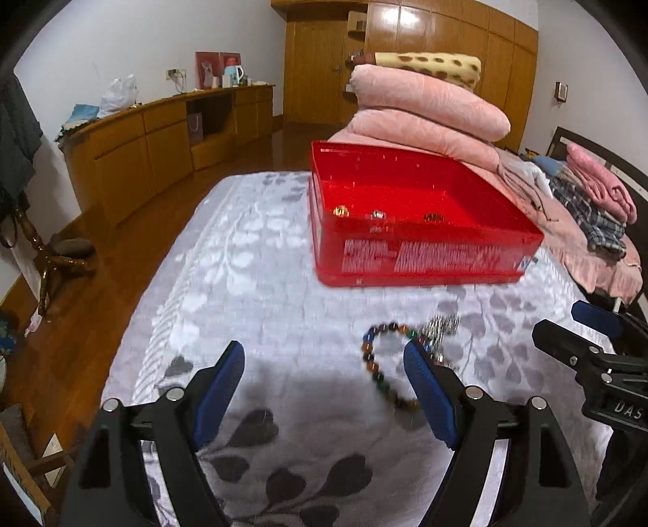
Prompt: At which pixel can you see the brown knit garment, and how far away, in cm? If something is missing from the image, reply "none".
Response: none

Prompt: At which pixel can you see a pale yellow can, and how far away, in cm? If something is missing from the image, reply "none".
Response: none

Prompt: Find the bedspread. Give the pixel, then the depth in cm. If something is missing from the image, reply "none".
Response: (251, 264), 22 cm

